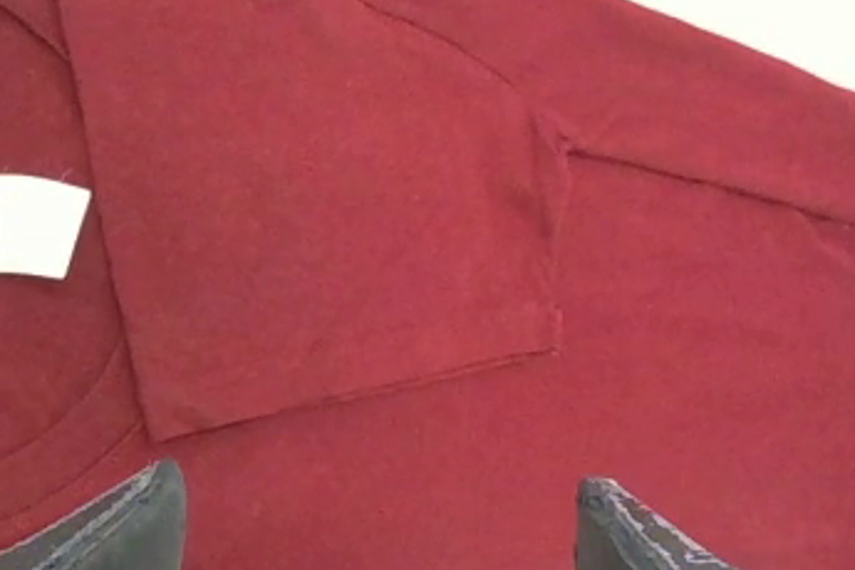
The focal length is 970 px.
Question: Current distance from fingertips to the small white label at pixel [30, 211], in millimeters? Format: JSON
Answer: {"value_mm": 204}

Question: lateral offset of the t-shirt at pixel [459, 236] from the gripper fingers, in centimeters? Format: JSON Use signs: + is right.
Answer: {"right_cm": 2.1}

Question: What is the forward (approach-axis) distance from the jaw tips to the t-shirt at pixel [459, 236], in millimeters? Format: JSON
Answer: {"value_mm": 218}

